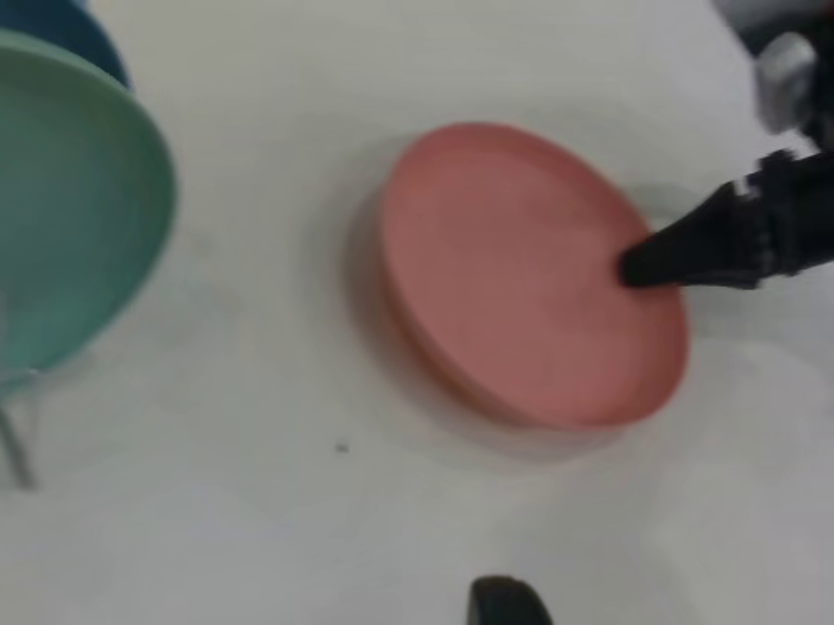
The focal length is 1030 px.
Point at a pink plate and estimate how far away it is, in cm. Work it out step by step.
Pixel: (506, 235)
Edges: (405, 156), (658, 408)
Apparent span = √((658 - 405)² + (408 - 156)²) = 357 px
True span ≈ 19.5 cm
Distance = focal length · true span / apparent span = 1030 · 19.5 / 357 = 56.3 cm
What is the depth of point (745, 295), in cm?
67.8
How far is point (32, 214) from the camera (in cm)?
38.0
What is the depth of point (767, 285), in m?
0.69
